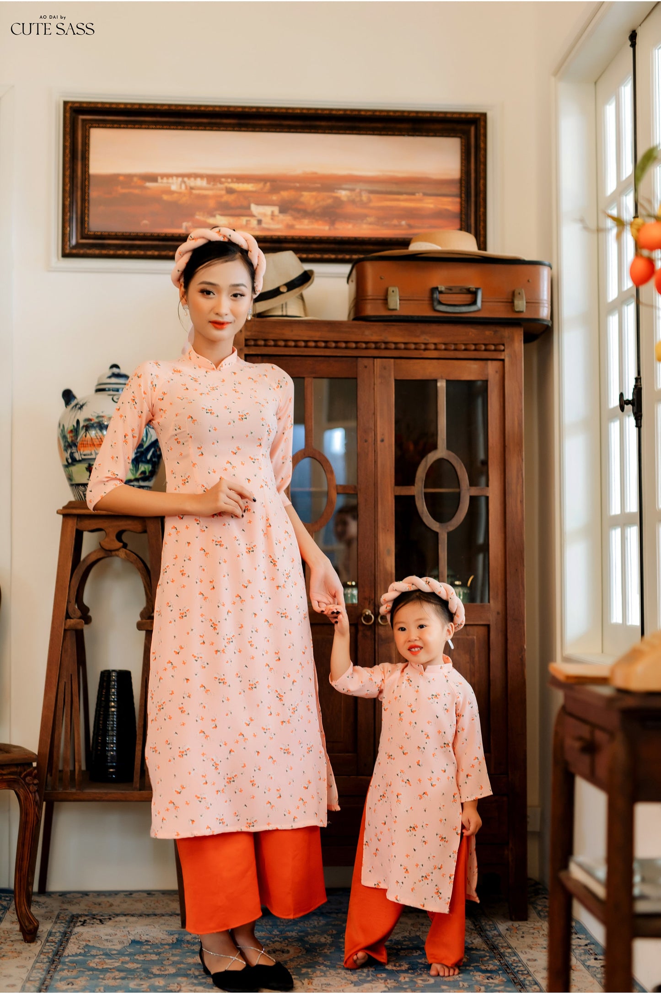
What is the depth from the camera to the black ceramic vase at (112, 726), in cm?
264.3
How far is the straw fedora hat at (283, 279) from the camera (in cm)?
263.5
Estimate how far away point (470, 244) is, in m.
2.723
